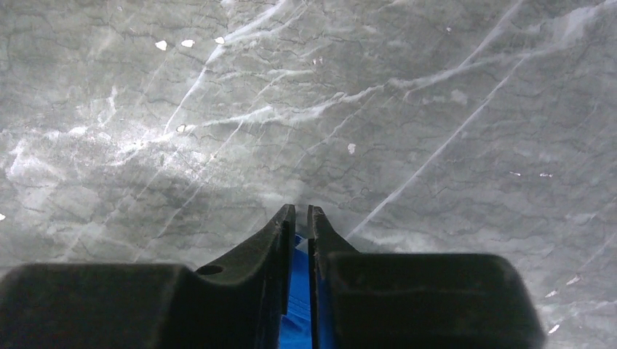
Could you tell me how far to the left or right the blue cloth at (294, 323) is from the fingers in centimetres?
left: 0.5
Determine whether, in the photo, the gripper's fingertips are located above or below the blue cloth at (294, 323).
above
